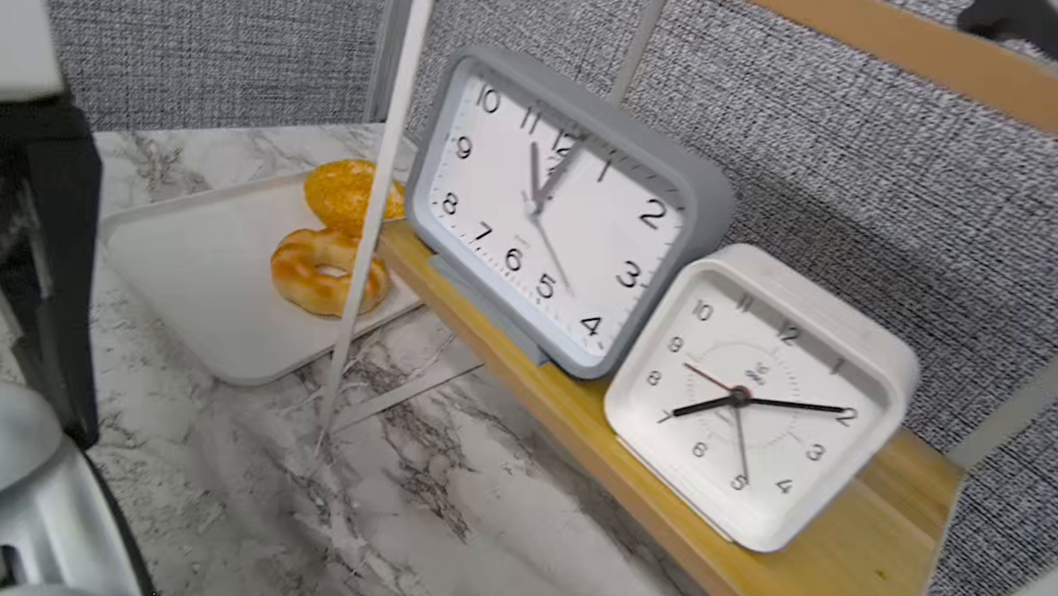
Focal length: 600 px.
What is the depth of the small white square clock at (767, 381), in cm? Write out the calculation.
True size ≈ 9.3 cm
Edges: (686, 501), (828, 292)
Size in pixels = √((828 - 686)² + (501 - 292)²) = 253 px
Depth = focal length × true size / size in pixels = 600 × 9.3 / 253 = 22.1 cm
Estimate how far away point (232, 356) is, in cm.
46.1
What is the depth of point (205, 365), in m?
0.449
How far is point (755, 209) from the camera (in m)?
0.587
